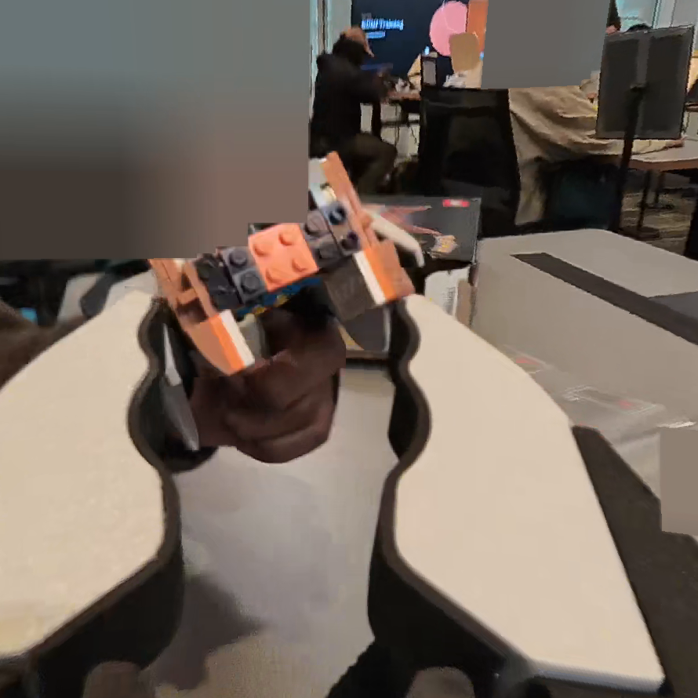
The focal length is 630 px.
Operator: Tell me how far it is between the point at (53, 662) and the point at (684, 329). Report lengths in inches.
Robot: 26.0 in or so.
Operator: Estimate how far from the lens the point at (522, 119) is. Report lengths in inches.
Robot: Estimated at 92.6 in.
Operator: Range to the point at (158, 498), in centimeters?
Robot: It's about 7.7 cm away.
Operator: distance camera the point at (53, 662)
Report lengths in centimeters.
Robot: 6.1 cm from the camera.
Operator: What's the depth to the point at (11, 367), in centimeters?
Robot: About 34.9 cm from the camera.
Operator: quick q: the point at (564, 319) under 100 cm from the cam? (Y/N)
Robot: Y
